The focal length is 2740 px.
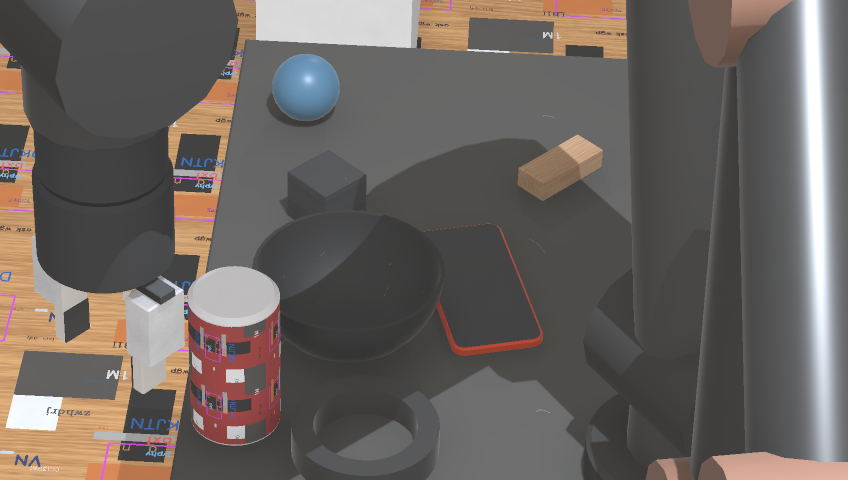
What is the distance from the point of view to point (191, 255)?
11.825ft

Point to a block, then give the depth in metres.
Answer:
(325, 186), 2.178 metres

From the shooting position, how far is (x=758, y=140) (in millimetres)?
1461

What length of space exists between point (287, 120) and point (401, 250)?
9.69 inches

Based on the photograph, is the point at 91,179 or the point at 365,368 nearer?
the point at 91,179

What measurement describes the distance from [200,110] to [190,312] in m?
1.934

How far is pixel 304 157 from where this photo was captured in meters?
2.282

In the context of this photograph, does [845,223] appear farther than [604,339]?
No

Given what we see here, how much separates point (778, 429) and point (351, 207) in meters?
0.850

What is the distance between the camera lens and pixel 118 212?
1.480 m

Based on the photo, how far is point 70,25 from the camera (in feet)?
4.474

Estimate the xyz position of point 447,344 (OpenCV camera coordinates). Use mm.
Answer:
(18, 80, 2100)

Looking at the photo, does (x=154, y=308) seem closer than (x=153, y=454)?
Yes

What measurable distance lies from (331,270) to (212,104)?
5.782 feet

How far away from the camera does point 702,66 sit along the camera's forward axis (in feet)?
5.560

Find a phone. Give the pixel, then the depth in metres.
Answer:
(483, 292), 2.138 metres

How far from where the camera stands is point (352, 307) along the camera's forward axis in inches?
83.67

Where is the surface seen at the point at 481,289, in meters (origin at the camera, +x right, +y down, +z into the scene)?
(0.045, 0.039, 2.140)

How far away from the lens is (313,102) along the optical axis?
2.287 metres
